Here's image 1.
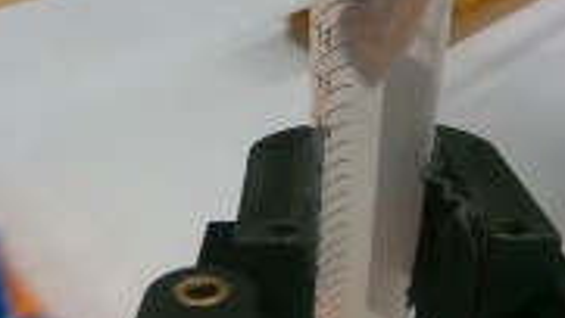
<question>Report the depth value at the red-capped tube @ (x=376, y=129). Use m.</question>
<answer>0.079 m.</answer>
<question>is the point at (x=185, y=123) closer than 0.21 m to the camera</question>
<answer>No.</answer>
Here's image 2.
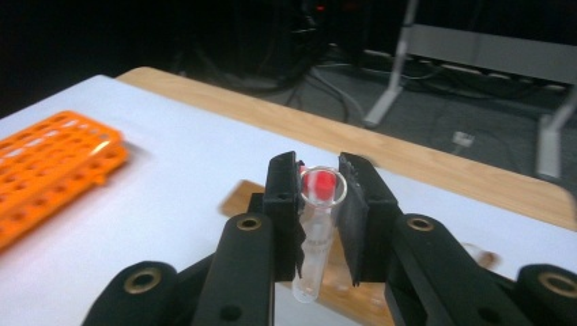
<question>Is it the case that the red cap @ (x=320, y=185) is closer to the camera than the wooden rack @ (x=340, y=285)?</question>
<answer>Yes.</answer>
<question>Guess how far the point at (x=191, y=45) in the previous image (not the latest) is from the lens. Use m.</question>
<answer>0.382 m.</answer>
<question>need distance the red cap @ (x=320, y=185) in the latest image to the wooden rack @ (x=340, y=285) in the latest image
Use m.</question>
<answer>0.194 m.</answer>
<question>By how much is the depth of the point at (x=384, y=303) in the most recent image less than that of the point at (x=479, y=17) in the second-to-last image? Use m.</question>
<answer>0.159 m.</answer>
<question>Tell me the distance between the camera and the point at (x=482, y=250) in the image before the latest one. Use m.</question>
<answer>0.074 m.</answer>
